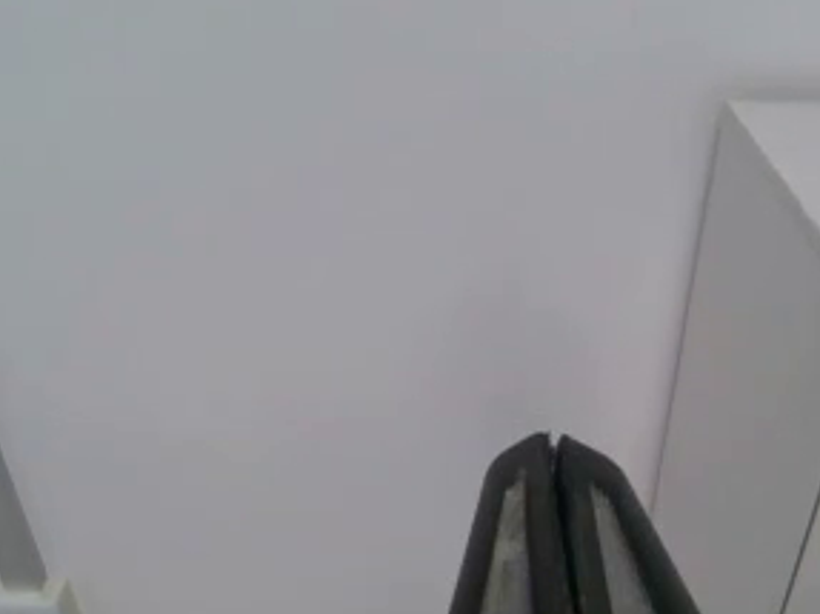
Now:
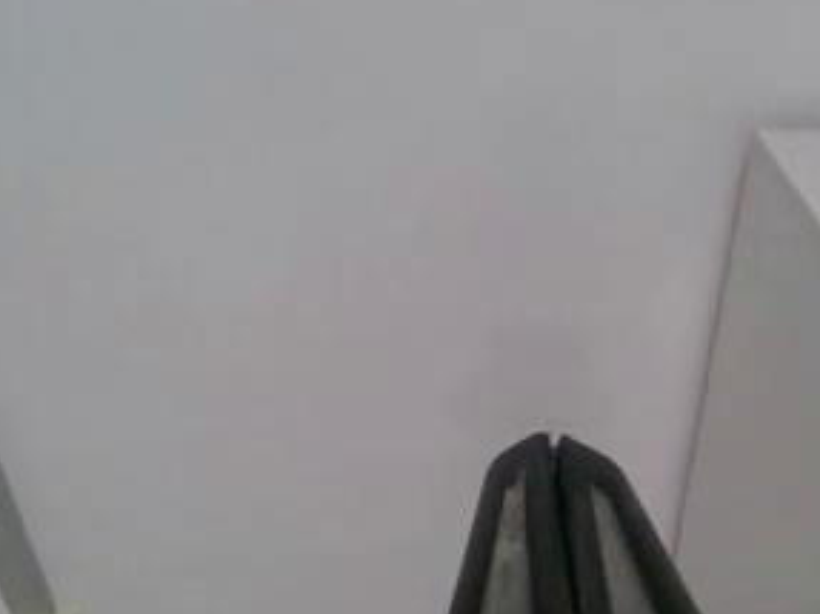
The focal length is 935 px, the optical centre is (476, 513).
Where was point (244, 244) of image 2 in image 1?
[235, 212]
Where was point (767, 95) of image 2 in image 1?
[736, 70]
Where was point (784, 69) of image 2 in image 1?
[752, 45]
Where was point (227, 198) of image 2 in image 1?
[218, 167]
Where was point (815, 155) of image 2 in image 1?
[782, 125]
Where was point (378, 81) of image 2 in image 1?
[365, 53]
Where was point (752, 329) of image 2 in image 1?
[723, 293]
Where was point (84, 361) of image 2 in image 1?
[78, 327]
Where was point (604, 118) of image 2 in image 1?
[582, 91]
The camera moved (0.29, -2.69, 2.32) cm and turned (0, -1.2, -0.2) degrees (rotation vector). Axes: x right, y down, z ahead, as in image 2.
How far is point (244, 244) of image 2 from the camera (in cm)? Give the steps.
Same point in image 1: (235, 212)
Lens distortion: small
Corrected for the turn = (235, 212) rotated by (0, 1.2, 0.2) degrees = (257, 213)
Disparity in y = 213 - 244 = -31 px
Pixels from centre = 213 - 513 = -300 px
Depth = (focal length * move down - pixels from centre * move ahead) / disparity = (935 * (-2.69) - (-300) * 2.32) / (-31) = (-2515.15 - (-696)) / (-31) = -1819.15 / (-31) = 58.7 cm
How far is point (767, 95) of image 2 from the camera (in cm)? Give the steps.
Same point in image 1: (736, 70)
Lens distortion: small
Corrected for the turn = (736, 70) rotated by (0, 1.2, 0.2) degrees = (759, 68)
Disparity in y = 68 - 95 = -27 px
Pixels from centre = 68 - 513 = -445 px
Depth = (focal length * move down - pixels from centre * move ahead) / disparity = (935 * (-2.69) - (-445) * 2.32) / (-27) = (-2515.15 - (-1032.4)) / (-27) = -1482.75 / (-27) = 54.9 cm
